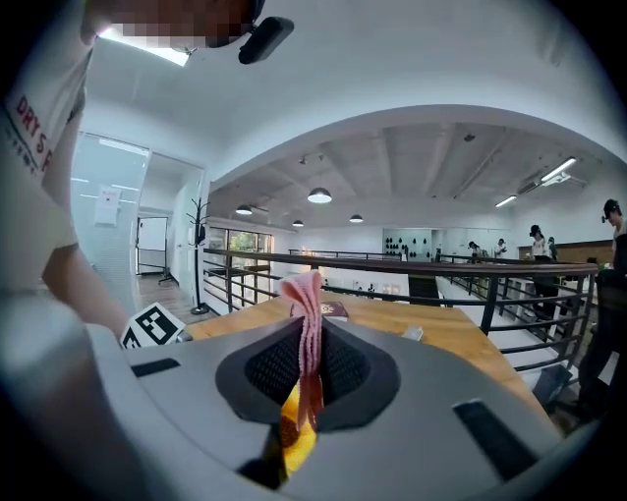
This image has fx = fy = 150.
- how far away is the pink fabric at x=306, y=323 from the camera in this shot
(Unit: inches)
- Around 3.5 in.
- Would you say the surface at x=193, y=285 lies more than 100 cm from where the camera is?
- Yes.
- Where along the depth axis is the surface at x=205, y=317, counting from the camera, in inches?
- Around 71.0 in.
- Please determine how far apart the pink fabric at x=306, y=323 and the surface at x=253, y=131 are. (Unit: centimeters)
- Around 248.5 cm.
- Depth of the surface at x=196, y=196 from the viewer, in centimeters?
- Around 198.4 cm.
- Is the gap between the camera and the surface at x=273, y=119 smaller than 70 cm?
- No.
